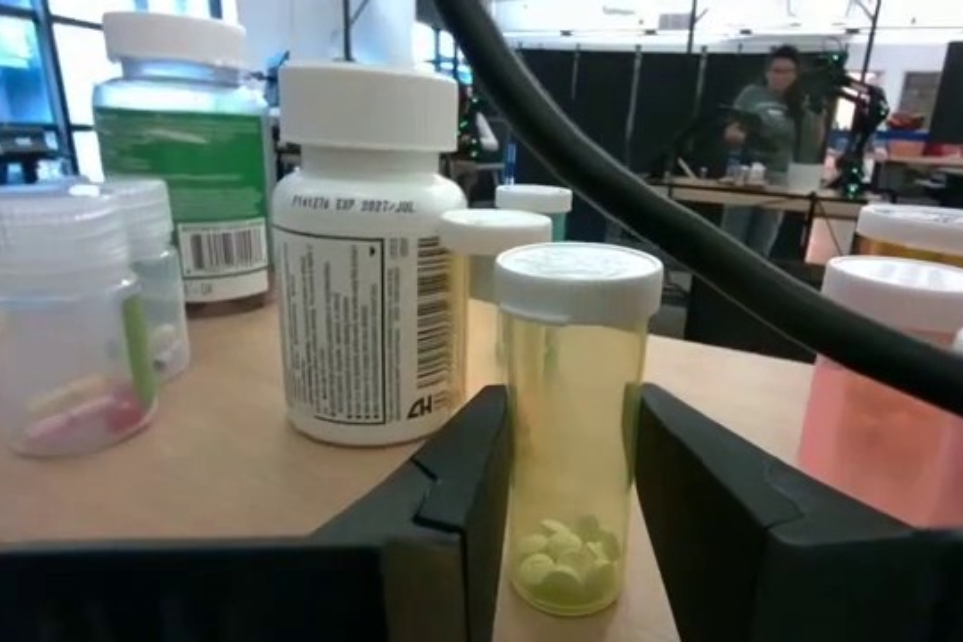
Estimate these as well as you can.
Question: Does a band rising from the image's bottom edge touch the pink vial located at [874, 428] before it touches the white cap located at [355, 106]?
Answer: yes

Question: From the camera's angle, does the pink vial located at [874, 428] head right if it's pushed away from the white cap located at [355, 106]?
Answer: yes

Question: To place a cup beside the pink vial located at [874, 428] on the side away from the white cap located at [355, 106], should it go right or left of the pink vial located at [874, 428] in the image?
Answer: right

